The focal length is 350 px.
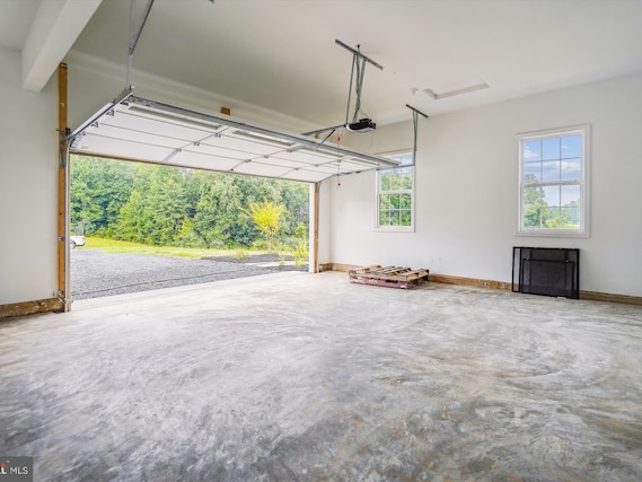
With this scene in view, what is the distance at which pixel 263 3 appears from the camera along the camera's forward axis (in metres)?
3.84

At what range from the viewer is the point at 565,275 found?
611 cm

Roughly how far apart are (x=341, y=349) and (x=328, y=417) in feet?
4.10

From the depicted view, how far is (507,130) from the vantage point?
6.73 m

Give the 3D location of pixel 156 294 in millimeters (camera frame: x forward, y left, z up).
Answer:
(6071, 2865, -919)

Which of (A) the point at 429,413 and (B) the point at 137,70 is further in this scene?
(B) the point at 137,70

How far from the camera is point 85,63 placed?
16.0 feet

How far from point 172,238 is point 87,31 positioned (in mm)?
11024

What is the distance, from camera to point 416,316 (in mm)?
4731

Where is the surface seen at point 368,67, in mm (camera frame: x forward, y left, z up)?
(5445, -727, 2683)

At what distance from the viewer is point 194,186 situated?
48.8ft

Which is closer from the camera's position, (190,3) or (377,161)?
(190,3)

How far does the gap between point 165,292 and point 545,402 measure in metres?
5.74

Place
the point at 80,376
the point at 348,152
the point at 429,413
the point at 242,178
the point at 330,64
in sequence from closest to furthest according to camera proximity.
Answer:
the point at 429,413, the point at 80,376, the point at 330,64, the point at 348,152, the point at 242,178

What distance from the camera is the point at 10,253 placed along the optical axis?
441 centimetres

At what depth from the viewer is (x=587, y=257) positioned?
6.00 metres

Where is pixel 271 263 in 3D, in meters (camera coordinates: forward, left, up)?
(11.91, 1.69, -0.76)

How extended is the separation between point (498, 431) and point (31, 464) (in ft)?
8.14

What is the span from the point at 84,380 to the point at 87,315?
2337 millimetres

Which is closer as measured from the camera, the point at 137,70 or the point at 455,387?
the point at 455,387

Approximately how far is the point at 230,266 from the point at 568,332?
8559mm

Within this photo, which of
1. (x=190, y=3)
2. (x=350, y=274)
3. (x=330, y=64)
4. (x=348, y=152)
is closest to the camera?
(x=190, y=3)

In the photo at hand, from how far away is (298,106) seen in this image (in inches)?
282
